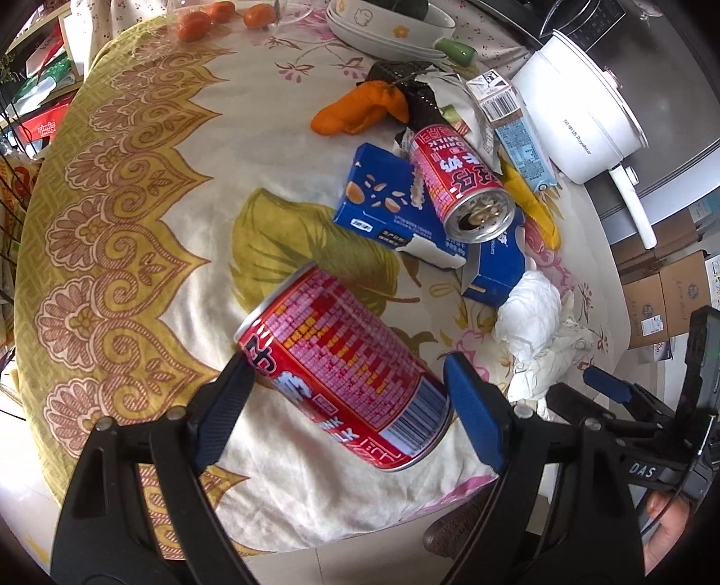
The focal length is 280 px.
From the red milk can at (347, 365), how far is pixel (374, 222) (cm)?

8.8 cm

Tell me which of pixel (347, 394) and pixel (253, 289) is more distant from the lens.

pixel (253, 289)

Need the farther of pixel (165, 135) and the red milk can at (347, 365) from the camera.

pixel (165, 135)

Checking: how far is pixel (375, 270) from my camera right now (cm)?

17.0 cm

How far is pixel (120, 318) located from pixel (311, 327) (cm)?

11.3 cm

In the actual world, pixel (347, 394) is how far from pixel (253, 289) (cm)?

7.9 cm

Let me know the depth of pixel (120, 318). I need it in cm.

11.3 cm

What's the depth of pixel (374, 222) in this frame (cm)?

15.7 cm

